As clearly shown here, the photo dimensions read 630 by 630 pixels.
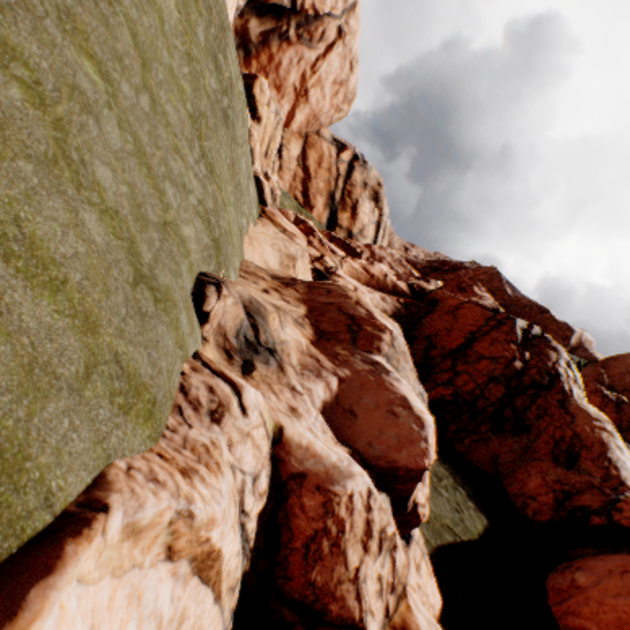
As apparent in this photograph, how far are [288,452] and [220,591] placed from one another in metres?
4.03

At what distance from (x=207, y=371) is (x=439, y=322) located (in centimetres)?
3142

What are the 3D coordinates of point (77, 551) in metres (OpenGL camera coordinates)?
(-3.11, -3.06, -6.63)

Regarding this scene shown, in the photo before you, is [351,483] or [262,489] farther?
[351,483]

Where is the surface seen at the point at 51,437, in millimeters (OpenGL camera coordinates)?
(-3934, -1817, -7439)

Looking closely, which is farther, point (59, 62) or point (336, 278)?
point (336, 278)

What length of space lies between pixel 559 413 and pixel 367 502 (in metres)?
28.6

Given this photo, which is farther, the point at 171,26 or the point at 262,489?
the point at 171,26

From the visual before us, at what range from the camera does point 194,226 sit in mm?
16282

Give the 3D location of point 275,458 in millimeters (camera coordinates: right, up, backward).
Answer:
(-1102, -3735, -13822)

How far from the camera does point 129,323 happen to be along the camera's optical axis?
34.2 ft

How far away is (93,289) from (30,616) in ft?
18.4

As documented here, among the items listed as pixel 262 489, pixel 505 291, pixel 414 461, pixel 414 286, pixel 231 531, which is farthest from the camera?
pixel 505 291

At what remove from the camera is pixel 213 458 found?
35.8 feet

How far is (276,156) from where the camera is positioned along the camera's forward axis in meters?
56.6

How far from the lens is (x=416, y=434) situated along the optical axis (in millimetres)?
17303

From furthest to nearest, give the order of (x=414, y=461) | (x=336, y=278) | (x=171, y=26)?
(x=336, y=278)
(x=171, y=26)
(x=414, y=461)

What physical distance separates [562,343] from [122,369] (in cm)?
8234

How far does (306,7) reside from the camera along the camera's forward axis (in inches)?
1834

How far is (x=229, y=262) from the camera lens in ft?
64.2

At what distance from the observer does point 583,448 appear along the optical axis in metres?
36.7

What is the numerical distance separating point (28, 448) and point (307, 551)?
8429mm

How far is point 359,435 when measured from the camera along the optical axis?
17.0 m
